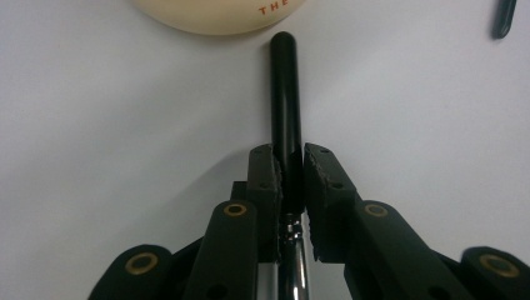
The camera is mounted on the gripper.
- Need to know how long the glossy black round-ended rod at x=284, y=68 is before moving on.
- Estimated 62 mm.
